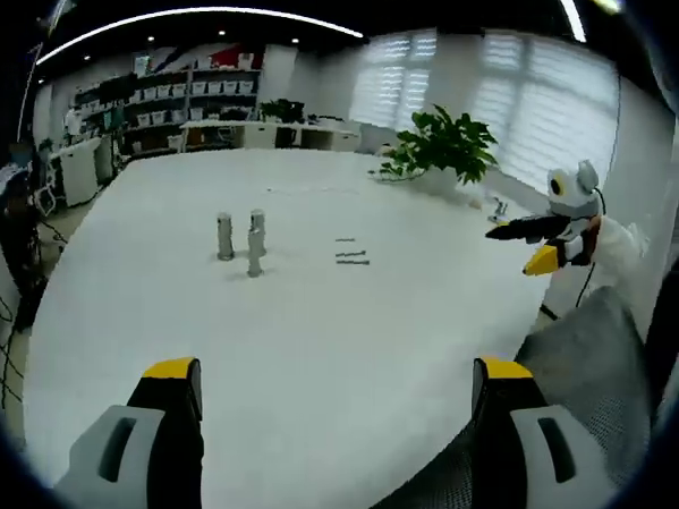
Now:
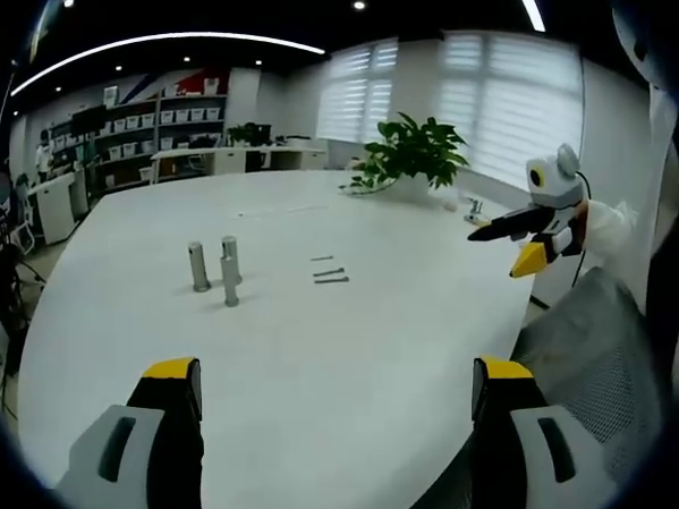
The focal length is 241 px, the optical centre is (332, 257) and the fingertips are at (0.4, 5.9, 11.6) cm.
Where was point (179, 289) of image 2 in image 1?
[203, 257]
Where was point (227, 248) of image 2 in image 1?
[255, 221]
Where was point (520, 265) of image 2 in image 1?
[533, 265]
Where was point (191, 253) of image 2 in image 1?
[219, 223]
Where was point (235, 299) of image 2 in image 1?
[258, 271]
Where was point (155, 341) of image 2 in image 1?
[178, 311]
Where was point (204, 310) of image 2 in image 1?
[227, 279]
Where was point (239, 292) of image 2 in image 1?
[263, 264]
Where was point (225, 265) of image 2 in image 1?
[251, 237]
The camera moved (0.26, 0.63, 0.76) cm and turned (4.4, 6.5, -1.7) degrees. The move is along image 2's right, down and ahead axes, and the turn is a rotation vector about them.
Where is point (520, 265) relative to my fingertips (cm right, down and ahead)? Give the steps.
Match in image 1: (533, 265)
Lens distortion: too large to triangulate
Estimated depth: about 17.9 cm
Right of the camera: about 18.1 cm
Down from the camera: about 0.8 cm
From the fingertips = (right, down, depth) - fingertips = (18.1, 0.8, 17.9) - (0.4, 5.9, 11.6) = (17.7, -5.1, 6.3) cm
Between the fingers? no
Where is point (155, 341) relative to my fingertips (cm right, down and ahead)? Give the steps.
Match in image 1: (178, 311)
Lens distortion: too large to triangulate
Estimated depth: about 19.7 cm
Right of the camera: about -19.2 cm
Down from the camera: about 9.2 cm
From the fingertips = (right, down, depth) - fingertips = (-19.2, 9.2, 19.7) - (0.4, 5.9, 11.6) = (-19.6, 3.3, 8.1) cm
Between the fingers? no
